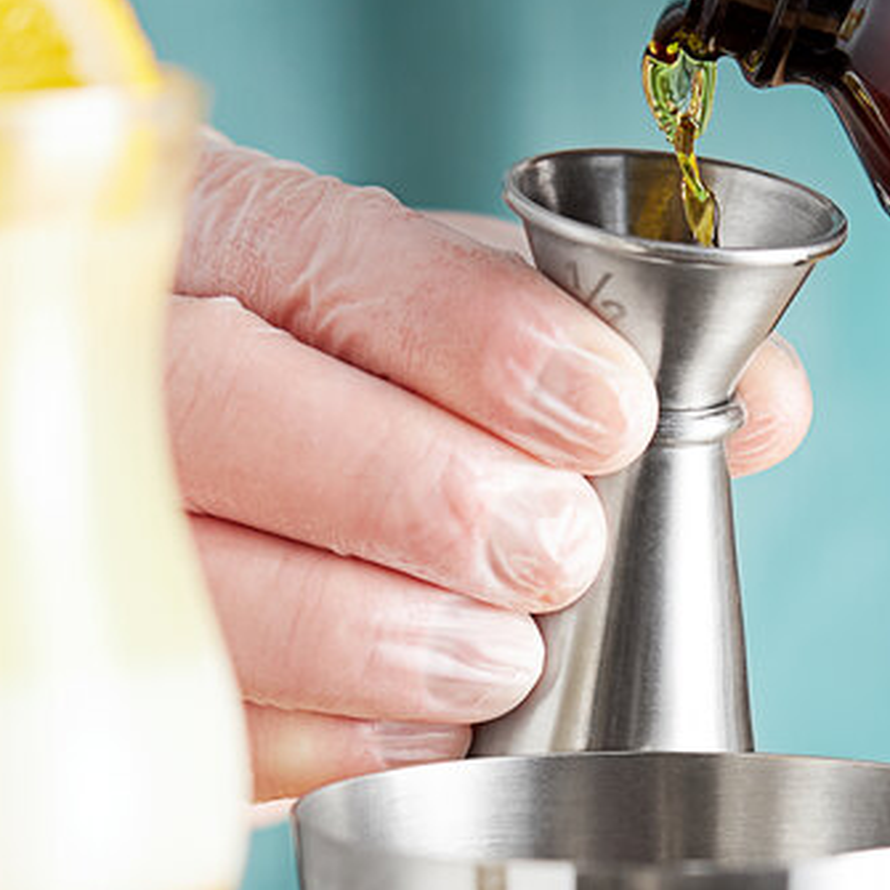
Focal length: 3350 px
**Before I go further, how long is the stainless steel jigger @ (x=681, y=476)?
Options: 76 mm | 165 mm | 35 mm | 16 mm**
76 mm

